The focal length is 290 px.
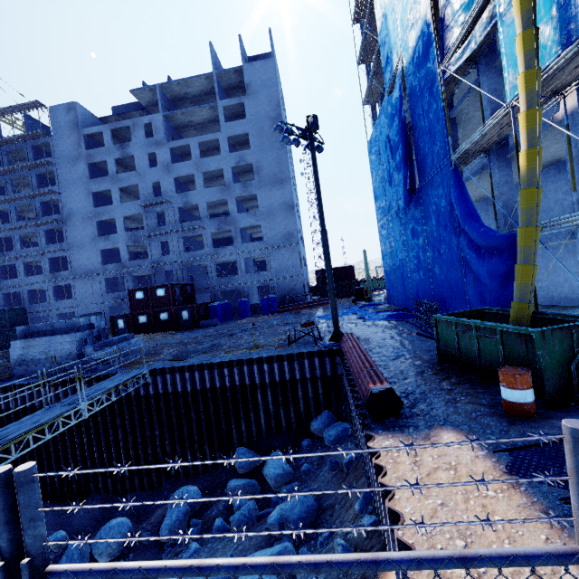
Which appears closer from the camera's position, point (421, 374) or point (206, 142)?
point (421, 374)

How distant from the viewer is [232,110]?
40.1 metres

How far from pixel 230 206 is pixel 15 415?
29.6 m

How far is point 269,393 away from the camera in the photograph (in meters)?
14.1

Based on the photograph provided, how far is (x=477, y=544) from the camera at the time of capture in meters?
3.39

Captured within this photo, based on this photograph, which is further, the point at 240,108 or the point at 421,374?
the point at 240,108

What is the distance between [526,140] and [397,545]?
9.41m

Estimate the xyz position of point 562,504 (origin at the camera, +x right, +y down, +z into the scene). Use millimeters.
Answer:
(3511, 2766, 3727)

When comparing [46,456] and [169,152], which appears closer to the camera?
[46,456]

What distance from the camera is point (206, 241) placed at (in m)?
38.5

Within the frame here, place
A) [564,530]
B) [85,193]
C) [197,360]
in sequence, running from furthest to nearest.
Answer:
[85,193] > [197,360] > [564,530]

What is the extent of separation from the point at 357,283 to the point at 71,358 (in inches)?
1416

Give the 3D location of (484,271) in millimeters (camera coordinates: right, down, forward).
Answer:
(7518, -680, 11164)

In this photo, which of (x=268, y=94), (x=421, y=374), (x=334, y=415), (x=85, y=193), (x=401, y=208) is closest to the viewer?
(x=421, y=374)

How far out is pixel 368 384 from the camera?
689 centimetres

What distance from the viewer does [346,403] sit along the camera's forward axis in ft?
41.3

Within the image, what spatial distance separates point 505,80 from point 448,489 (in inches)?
455

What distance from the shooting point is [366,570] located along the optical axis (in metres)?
0.96

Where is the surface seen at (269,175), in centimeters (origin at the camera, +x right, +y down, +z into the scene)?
(-265, -1489, 3766)

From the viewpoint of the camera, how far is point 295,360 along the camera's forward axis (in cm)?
1393

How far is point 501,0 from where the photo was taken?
879cm

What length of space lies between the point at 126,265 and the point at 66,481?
30046 millimetres

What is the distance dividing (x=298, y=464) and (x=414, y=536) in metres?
9.63
